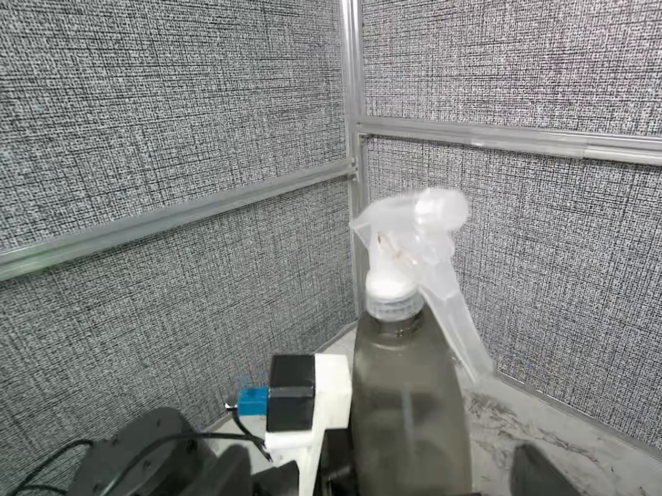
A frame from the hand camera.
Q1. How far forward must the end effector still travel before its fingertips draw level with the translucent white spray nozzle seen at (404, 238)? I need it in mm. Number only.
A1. 100

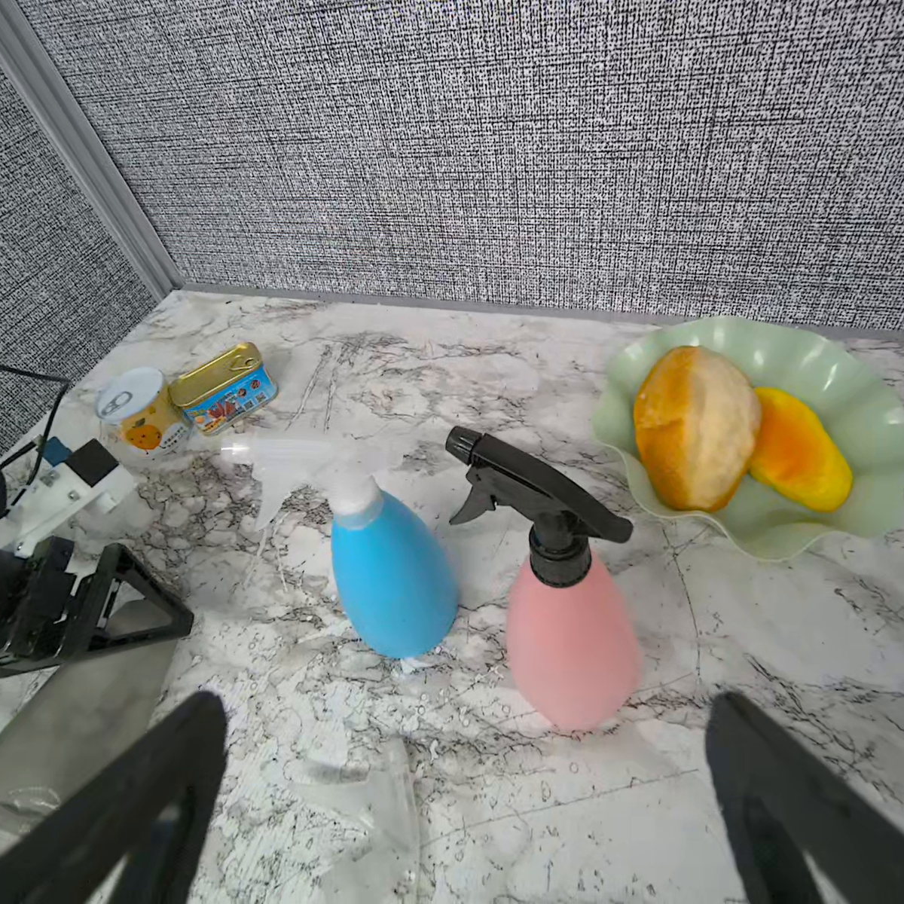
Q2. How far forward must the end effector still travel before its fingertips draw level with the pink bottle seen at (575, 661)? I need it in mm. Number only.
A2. 141

